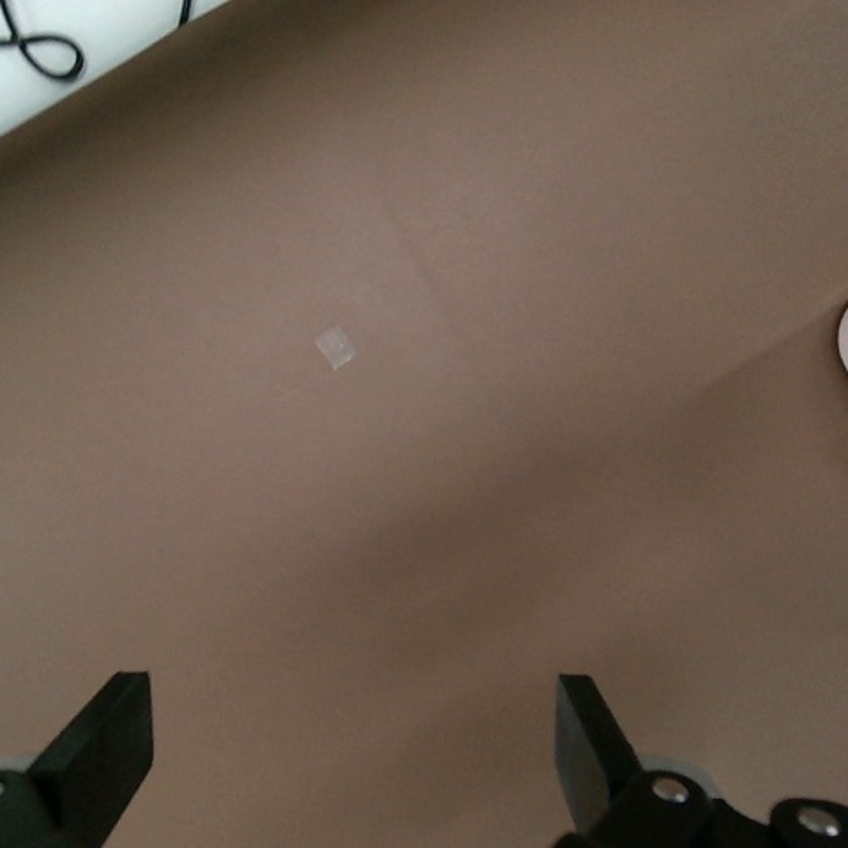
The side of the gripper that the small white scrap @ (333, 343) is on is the left.
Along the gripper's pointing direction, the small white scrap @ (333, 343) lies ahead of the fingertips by 36.4 cm.
